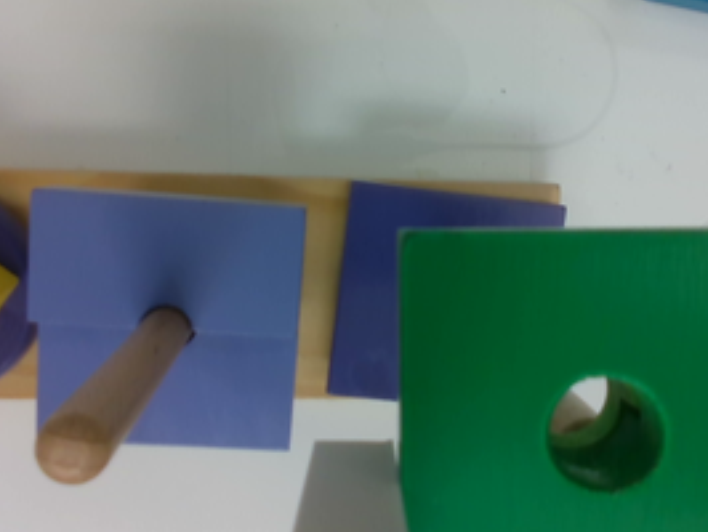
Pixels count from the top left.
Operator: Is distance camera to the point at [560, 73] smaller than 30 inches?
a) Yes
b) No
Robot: a)
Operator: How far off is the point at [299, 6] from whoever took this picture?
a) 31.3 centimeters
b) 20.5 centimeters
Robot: a)
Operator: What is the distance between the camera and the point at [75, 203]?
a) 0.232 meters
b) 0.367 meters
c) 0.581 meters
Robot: a)
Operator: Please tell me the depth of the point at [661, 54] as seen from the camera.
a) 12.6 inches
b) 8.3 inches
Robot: a)
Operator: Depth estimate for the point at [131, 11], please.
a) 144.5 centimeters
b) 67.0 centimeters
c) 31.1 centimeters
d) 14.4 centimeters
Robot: c)
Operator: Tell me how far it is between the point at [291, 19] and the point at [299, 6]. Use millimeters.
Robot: 6 millimeters
